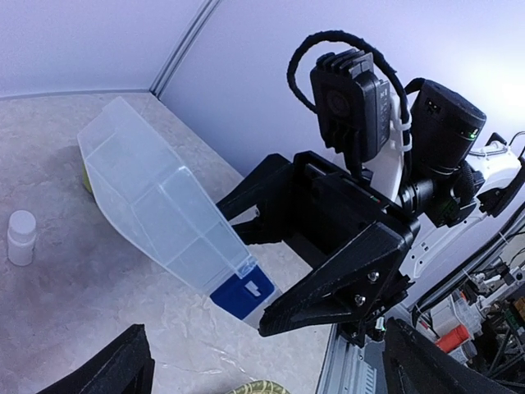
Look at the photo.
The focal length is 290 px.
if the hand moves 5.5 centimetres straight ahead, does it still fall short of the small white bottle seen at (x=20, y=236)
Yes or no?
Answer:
Yes.
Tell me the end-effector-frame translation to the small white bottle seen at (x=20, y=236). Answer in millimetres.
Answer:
231 millimetres left, 37 millimetres down and 108 millimetres forward.
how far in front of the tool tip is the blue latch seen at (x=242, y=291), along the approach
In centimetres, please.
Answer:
About 1.3 centimetres.
